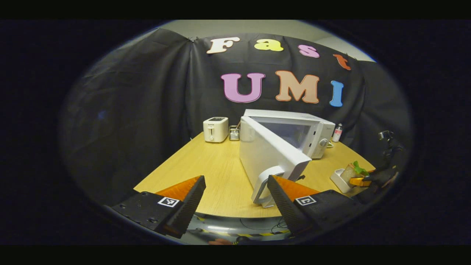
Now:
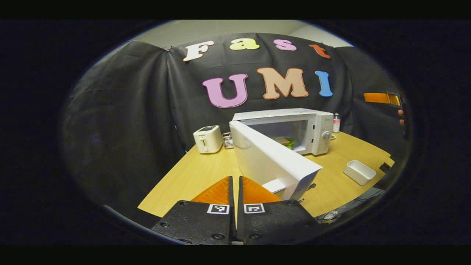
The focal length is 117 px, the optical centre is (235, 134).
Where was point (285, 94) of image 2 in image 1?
[297, 98]
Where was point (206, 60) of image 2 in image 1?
[228, 56]
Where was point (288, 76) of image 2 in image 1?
[304, 81]
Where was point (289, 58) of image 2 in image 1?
[309, 65]
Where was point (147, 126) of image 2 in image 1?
[160, 109]
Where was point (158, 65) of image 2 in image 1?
[181, 54]
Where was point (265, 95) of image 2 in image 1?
[278, 97]
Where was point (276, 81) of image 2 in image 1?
[290, 85]
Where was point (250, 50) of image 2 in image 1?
[273, 51]
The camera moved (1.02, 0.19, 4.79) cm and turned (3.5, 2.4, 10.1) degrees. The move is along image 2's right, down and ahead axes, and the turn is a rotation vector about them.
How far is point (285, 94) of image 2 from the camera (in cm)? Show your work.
In image 1: (297, 98)
Lens distortion: too large to triangulate
Depth by eye ≈ 71.8 cm
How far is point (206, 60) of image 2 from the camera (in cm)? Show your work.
In image 1: (228, 56)
Lens distortion: too large to triangulate
Depth by eye ≈ 65.7 cm
